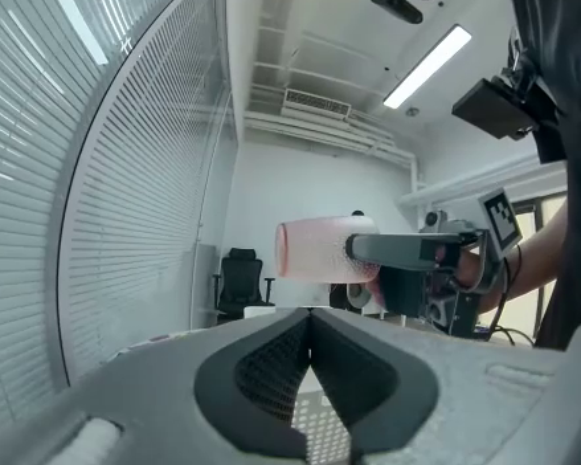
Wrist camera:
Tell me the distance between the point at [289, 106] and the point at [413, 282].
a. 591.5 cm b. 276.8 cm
b. 276.8 cm
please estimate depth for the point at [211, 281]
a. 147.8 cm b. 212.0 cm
b. 212.0 cm
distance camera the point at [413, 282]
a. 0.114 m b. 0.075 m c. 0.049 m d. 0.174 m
d. 0.174 m
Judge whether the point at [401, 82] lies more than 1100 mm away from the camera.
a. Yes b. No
a. Yes
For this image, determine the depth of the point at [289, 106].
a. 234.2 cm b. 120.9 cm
a. 234.2 cm
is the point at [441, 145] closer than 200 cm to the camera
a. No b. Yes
a. No
